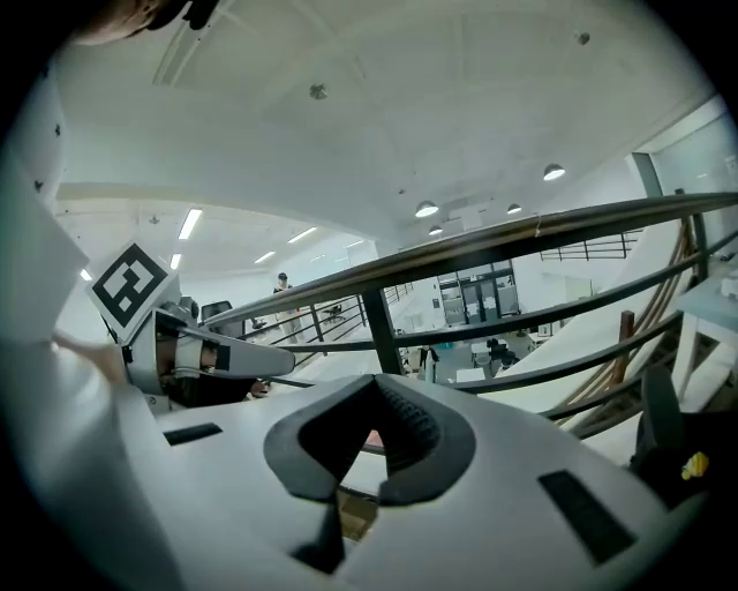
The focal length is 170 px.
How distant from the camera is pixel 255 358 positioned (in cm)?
12.5

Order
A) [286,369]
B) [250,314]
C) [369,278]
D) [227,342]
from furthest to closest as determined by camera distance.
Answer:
[250,314], [369,278], [286,369], [227,342]

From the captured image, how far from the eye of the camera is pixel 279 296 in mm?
641

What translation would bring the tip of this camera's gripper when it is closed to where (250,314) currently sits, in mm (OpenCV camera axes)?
(-606, 64, 667)

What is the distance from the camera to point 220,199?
1.41 meters

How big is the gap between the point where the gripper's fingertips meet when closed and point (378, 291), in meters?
0.38

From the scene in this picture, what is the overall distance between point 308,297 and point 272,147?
2.39 metres

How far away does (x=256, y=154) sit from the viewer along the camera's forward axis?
1544mm

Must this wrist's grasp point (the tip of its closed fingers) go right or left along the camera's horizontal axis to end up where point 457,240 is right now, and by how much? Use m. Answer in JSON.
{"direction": "right", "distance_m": 0.204}

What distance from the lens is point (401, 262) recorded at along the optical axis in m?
0.43

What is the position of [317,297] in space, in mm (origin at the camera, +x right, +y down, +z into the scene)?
(-181, 20, 565)

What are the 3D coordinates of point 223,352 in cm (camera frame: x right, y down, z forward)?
(-11.8, 4.9, 10.9)

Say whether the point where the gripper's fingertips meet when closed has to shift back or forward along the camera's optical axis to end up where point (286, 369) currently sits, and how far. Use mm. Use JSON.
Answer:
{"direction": "forward", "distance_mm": 39}

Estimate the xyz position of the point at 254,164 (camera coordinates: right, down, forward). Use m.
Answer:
(-1.413, -1.523, 1.578)

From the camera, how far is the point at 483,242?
0.35 m

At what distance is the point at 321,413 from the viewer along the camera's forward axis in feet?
0.21

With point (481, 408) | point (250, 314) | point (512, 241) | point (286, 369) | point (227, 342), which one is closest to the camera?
point (481, 408)

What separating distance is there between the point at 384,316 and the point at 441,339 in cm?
16.7

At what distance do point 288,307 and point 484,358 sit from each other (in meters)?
5.50

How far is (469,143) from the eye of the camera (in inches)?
99.27

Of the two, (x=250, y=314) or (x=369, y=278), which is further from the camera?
(x=250, y=314)

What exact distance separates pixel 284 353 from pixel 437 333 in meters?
0.40

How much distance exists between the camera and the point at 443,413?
0.197 feet

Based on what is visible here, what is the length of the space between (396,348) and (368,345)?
0.302ft

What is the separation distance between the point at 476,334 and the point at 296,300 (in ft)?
1.92

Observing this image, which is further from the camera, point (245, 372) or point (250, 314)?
point (250, 314)
